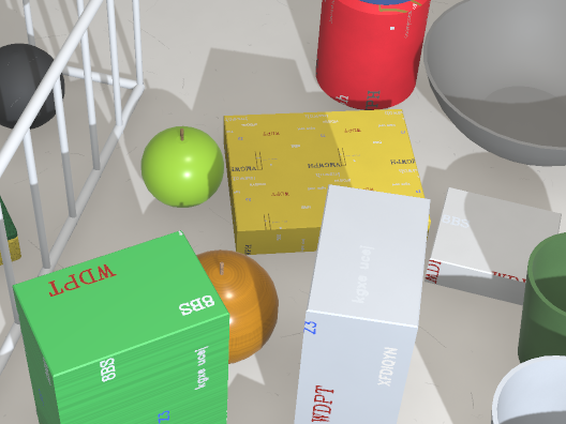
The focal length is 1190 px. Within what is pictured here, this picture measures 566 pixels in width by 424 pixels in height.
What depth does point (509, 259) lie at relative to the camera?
0.846 meters

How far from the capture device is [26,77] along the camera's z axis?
0.900 m

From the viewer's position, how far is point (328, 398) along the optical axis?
27.60 inches

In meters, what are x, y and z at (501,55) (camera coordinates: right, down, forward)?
(0.186, -0.134, 1.012)

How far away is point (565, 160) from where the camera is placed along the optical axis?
0.892 meters

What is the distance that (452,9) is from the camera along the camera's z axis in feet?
3.209

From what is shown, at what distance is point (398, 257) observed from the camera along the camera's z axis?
2.198 ft

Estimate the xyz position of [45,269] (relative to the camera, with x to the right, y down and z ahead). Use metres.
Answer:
(-0.167, 0.040, 0.842)

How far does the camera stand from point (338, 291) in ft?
2.137

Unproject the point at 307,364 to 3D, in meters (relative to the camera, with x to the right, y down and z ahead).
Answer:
(0.014, 0.087, 0.679)

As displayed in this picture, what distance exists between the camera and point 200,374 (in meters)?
0.665

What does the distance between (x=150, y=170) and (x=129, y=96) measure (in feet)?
0.432

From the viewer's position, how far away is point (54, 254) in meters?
0.852
